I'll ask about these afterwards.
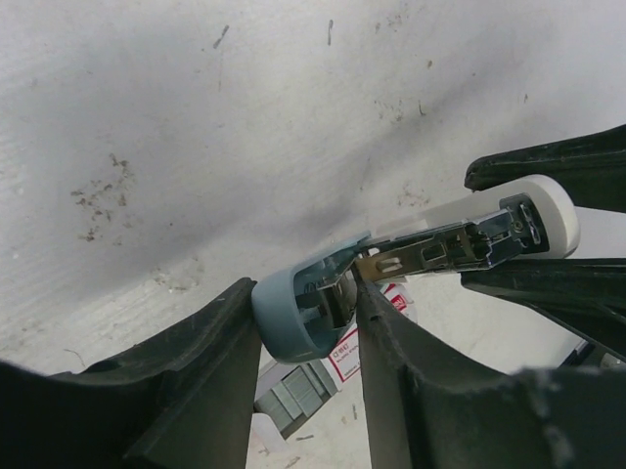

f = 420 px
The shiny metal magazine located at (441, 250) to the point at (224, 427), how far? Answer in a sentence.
Between the shiny metal magazine located at (441, 250) and the point at (224, 427), the distance is 9cm.
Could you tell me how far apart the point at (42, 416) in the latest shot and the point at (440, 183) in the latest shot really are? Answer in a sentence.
Measured point to point, the point at (42, 416) in the latest shot and the point at (440, 183) in the latest shot are 28cm apart.
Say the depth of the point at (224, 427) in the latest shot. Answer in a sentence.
The photo places the point at (224, 427) in the latest shot at a depth of 9cm.
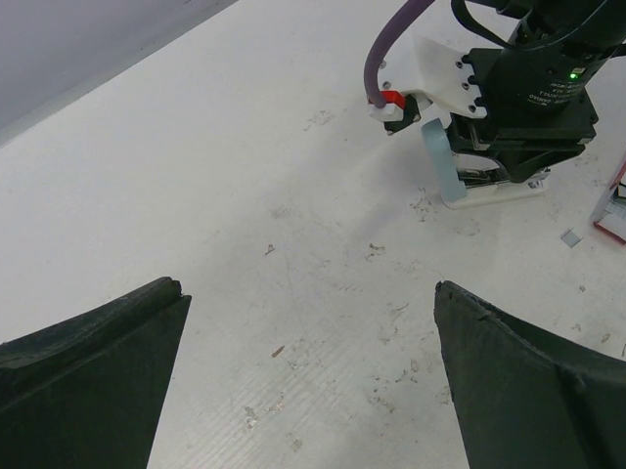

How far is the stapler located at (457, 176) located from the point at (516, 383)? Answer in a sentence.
The Euclidean distance from the stapler located at (457, 176) to the point at (516, 383) measures 30cm.
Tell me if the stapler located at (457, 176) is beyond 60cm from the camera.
no
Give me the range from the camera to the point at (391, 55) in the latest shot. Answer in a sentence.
The distance between the camera and the point at (391, 55) in the latest shot comes out to 29cm.
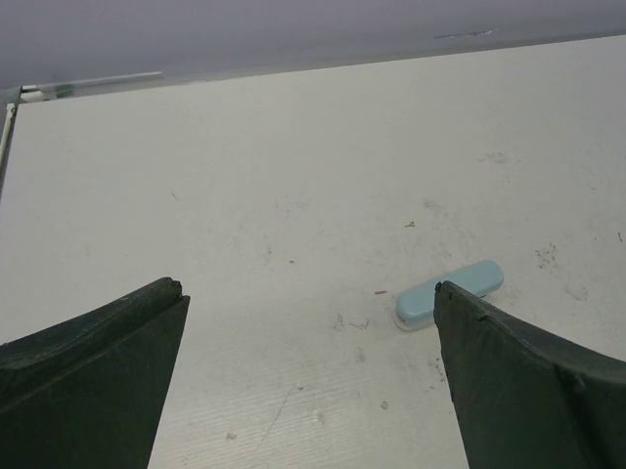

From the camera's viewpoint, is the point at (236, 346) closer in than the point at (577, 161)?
yes
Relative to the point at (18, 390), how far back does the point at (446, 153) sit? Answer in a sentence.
From the viewpoint, the point at (446, 153) is farther than the point at (18, 390) by approximately 47cm.
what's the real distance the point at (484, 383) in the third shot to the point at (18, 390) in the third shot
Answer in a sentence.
The real-world distance between the point at (484, 383) in the third shot and the point at (18, 390) in the third shot is approximately 9cm.
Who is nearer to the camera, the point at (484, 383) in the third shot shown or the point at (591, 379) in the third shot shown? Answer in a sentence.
In the depth comparison of the point at (484, 383) in the third shot shown and the point at (591, 379) in the third shot shown, the closer one is the point at (591, 379) in the third shot shown.
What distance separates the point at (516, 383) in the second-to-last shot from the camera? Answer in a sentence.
Seen from the camera, the point at (516, 383) in the second-to-last shot lies at a depth of 8cm.
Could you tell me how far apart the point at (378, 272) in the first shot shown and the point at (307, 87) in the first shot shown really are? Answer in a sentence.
In the real scene, the point at (378, 272) in the first shot shown and the point at (307, 87) in the first shot shown are separated by 11cm, point to point.
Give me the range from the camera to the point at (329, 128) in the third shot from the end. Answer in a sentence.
The depth of the point at (329, 128) in the third shot from the end is 23cm.
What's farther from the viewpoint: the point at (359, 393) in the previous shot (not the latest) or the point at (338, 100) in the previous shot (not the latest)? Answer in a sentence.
As for the point at (359, 393) in the previous shot (not the latest) and the point at (338, 100) in the previous shot (not the latest), the farther away is the point at (338, 100) in the previous shot (not the latest).
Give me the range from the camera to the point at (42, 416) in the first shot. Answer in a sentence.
Looking through the camera, the point at (42, 416) in the first shot is about 4cm away.
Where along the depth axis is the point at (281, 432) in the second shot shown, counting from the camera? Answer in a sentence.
Seen from the camera, the point at (281, 432) in the second shot shown lies at a depth of 33cm.
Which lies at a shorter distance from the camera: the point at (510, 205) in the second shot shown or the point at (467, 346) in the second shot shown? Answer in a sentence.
From the camera's viewpoint, the closer of the point at (510, 205) in the second shot shown and the point at (467, 346) in the second shot shown is the point at (467, 346) in the second shot shown.
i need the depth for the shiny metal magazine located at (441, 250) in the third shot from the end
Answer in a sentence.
The shiny metal magazine located at (441, 250) in the third shot from the end appears at a camera distance of 14cm.
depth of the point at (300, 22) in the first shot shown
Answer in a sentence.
The depth of the point at (300, 22) in the first shot shown is 21cm.
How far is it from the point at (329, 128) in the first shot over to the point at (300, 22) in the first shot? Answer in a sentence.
The point at (329, 128) in the first shot and the point at (300, 22) in the first shot are 5cm apart.
